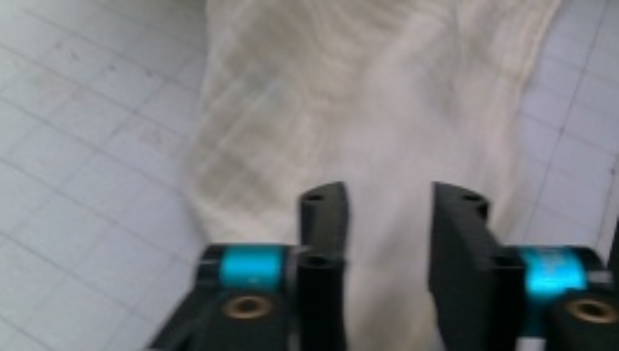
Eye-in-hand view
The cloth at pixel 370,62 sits 19.6 cm from the camera.
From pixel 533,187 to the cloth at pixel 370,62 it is 7.6 cm.
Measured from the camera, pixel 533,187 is 18.1 cm away.
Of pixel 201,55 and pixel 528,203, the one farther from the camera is pixel 201,55.
